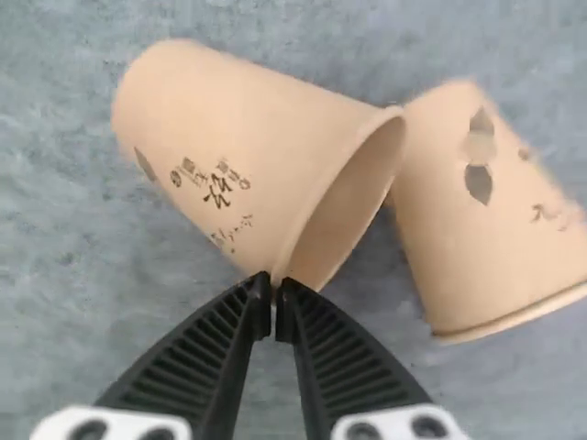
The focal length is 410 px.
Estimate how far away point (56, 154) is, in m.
0.184
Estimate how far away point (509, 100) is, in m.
0.231
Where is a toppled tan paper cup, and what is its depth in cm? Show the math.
Pixel: (493, 237)
Edges: (445, 84), (522, 322)
Apparent size = √((522 - 445)² + (322 - 84)²) = 250 px
True size ≈ 9.8 cm
Depth = focal length × true size / apparent size = 410 × 9.8 / 250 = 16.1 cm
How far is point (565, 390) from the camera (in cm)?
20.1
